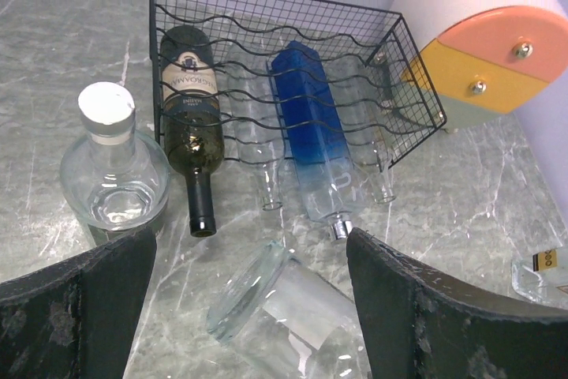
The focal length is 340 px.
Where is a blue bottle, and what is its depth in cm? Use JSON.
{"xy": [333, 197], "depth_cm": 43.3}
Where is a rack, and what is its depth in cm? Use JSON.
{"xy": [379, 39], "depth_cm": 61.2}
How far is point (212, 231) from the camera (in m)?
0.387
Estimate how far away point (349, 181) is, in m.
0.459
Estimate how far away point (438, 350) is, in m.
0.075
